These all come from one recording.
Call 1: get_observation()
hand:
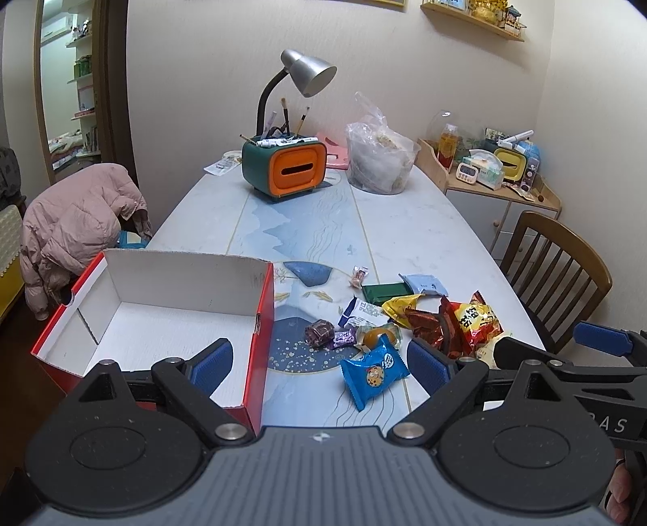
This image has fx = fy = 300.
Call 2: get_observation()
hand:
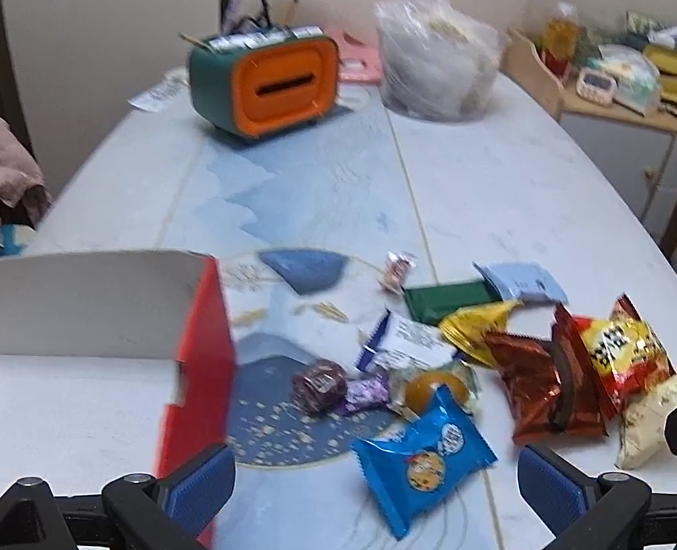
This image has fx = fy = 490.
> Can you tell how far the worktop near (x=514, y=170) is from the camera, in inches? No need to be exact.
26 inches
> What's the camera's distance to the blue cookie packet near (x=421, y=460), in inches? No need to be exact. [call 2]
11 inches
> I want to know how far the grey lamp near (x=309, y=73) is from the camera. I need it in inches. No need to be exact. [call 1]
30 inches
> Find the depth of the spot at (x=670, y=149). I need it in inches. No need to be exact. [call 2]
34 inches
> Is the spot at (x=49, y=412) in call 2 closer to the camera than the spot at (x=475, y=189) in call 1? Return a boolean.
True
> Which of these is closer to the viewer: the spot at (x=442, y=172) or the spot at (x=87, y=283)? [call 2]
The spot at (x=87, y=283)
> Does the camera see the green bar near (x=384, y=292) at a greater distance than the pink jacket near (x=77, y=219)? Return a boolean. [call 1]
False
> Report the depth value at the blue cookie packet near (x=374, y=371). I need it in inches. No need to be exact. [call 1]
14 inches
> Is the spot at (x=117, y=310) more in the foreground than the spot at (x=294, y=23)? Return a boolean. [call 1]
True
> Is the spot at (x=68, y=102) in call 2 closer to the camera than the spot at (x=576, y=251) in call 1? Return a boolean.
False
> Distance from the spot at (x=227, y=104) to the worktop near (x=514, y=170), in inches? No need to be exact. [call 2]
16 inches
